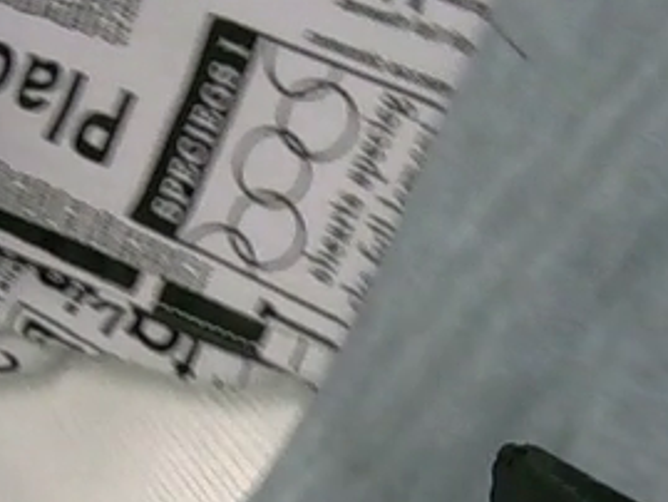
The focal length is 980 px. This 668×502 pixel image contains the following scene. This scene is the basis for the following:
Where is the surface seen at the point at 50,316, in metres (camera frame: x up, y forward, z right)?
(-0.018, 0.263, -0.078)

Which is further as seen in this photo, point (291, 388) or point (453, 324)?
point (291, 388)

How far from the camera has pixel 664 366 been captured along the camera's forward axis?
0.18 meters

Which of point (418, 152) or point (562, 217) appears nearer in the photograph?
point (562, 217)

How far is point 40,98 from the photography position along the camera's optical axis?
0.880 feet

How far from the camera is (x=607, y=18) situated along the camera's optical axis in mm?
198

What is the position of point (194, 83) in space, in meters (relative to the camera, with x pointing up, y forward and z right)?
(0.043, 0.253, -0.036)

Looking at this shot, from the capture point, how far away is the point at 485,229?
0.652ft

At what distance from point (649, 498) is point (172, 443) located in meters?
0.14

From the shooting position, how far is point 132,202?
0.836 ft

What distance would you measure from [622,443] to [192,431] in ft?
0.43

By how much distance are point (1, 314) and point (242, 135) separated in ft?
0.28

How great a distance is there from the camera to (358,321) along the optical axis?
0.21 m

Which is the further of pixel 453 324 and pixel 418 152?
pixel 418 152

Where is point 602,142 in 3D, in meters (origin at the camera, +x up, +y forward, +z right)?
(0.020, 0.192, 0.050)

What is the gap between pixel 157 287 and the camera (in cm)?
25.4

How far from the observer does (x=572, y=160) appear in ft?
0.64

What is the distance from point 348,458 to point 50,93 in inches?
5.37

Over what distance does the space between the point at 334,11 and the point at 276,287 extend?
6.8cm

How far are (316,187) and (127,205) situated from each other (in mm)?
52

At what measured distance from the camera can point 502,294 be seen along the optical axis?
0.19 m
